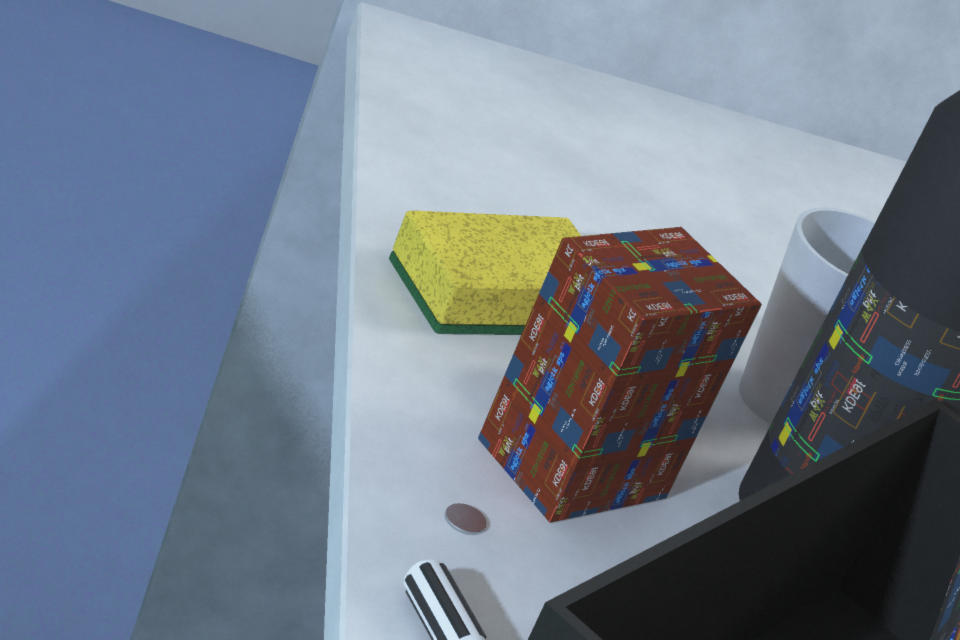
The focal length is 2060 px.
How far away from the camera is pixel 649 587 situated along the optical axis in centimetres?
81.7

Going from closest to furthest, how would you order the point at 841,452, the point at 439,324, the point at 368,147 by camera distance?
the point at 841,452 < the point at 439,324 < the point at 368,147

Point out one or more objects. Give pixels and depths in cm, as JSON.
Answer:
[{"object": "box", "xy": [616, 370], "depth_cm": 95.4}]

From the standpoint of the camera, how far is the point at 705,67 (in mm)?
1452

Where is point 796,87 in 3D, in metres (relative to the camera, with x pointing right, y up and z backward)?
(0.224, 0.165, -1.463)

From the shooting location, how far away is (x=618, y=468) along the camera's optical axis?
39.61 inches

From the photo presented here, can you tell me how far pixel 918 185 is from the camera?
0.956 metres

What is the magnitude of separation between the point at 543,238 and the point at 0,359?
57.93 inches

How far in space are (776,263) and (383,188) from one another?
10.34 inches

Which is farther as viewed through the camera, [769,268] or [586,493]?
[769,268]

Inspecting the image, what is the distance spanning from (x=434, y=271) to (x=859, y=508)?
0.882 ft

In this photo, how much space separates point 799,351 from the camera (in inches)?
43.83

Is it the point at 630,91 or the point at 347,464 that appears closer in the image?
the point at 347,464

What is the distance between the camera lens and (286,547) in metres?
1.683

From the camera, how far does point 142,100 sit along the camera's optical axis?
311.4 centimetres

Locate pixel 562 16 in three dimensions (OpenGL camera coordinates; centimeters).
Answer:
(5.7, 21.0, -142.6)

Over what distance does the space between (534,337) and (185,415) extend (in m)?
1.578

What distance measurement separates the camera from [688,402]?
100.4 centimetres
